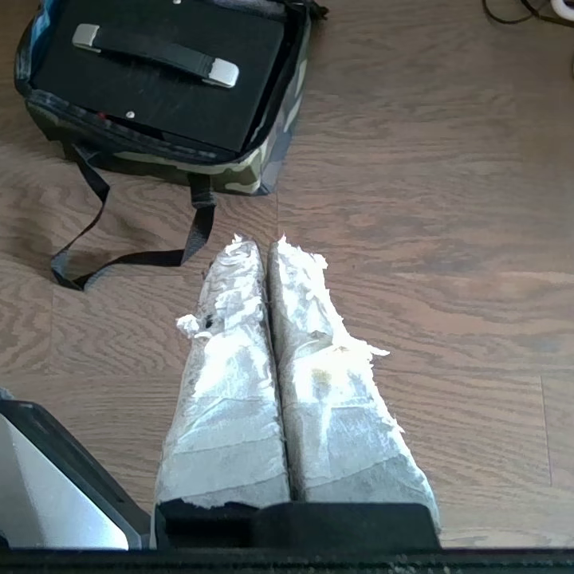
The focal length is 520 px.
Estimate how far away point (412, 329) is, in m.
0.64
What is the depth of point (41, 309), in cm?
68.1
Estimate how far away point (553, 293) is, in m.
0.64
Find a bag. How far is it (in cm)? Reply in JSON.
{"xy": [112, 144], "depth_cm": 55.4}
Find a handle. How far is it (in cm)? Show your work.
Pixel: (94, 38)
Opposite edges: (75, 31), (237, 76)
Size in the image = √((237 − 75)² + (76 − 31)²) = 168 px
Physical size ≈ 19.1 cm
Depth = focal length × physical size ÷ size in the image = 520 × 19.1 ÷ 168 = 59.1 cm
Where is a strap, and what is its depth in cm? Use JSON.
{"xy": [172, 257], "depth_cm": 66.1}
